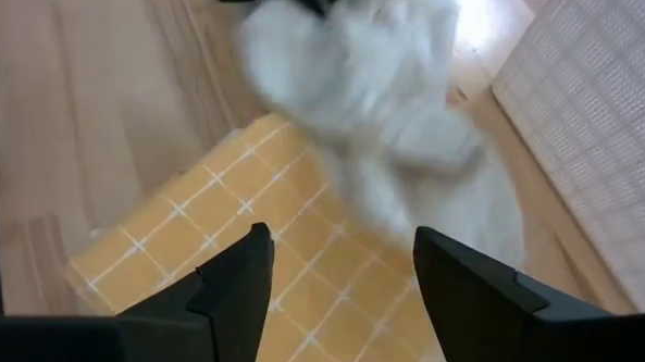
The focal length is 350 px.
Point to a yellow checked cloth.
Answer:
(300, 274)

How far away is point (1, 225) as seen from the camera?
0.272 metres

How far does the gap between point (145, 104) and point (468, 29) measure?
1.173 ft

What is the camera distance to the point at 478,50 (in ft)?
1.300

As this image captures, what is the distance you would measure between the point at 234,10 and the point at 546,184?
365 mm

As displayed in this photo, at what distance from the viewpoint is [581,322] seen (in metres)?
0.049

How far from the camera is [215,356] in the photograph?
6.0cm

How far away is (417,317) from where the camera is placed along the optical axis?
0.243 m

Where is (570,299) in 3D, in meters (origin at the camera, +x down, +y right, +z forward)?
(0.022, 0.046, 0.064)

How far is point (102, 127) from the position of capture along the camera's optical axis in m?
0.312

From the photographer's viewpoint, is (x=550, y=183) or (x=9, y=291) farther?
(x=550, y=183)

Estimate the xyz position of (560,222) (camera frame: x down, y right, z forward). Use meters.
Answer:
(0.038, 0.220, 0.323)

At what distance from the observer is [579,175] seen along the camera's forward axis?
0.302 metres

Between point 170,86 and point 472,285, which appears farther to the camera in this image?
point 170,86

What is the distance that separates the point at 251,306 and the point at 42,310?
26.2 centimetres

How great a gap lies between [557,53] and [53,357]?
35.0cm

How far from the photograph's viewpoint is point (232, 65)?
35.3cm

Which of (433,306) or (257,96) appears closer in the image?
(433,306)
